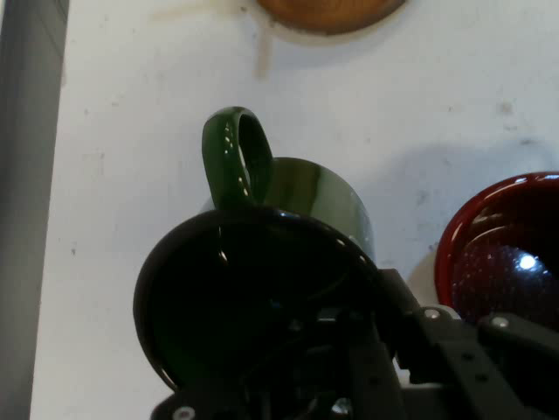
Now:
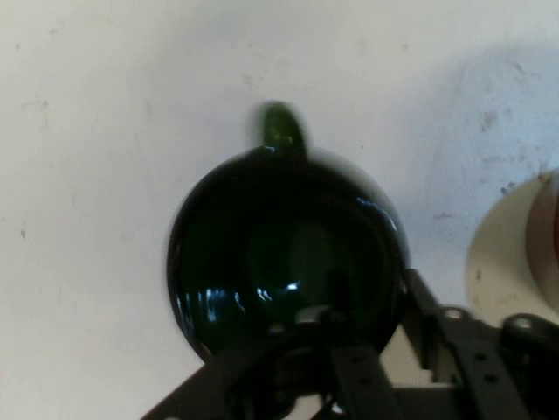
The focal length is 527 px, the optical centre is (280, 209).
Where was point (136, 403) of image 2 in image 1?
[146, 389]
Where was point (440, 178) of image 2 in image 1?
[387, 235]
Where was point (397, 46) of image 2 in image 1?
[364, 139]
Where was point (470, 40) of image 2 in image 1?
[414, 140]
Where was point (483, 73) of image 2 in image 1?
[421, 163]
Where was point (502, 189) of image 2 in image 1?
[430, 246]
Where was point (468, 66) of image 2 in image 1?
[412, 158]
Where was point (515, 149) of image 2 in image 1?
[440, 219]
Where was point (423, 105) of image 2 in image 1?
[378, 182]
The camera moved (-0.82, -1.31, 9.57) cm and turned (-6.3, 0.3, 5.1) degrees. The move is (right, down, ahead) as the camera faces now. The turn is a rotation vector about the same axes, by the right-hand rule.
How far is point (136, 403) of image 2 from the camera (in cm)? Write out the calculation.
Match in image 1: (146, 389)
Lens distortion: small
With the camera's turn undone = (146, 389) rotated by (6.3, -0.3, -5.1) degrees = (161, 337)
Parallax in y = 337 − 403 = -66 px
Pixels from centre = 337 − 209 = 128 px
Depth = (focal length × move down − pixels from centre × move ahead) / parallax = (527 × (-1.31) − 128 × 9.57) / (-66) = (-690.37 − 1224.96) / (-66) = -1915.33 / (-66) = 29.0 cm
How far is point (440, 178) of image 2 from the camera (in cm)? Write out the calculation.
Match in image 1: (387, 235)
Lens distortion: small
With the camera's turn undone = (387, 235) rotated by (6.3, -0.3, -5.1) degrees = (384, 168)
Parallax in x = 384 − 440 = -56 px
Pixels from centre = 384 − 280 = 104 px
Depth = (focal length × move right − pixels from centre × move ahead) / parallax = (527 × (-0.82) − 104 × 9.57) / (-56) = (-432.14 − 995.28) / (-56) = -1427.42 / (-56) = 25.5 cm
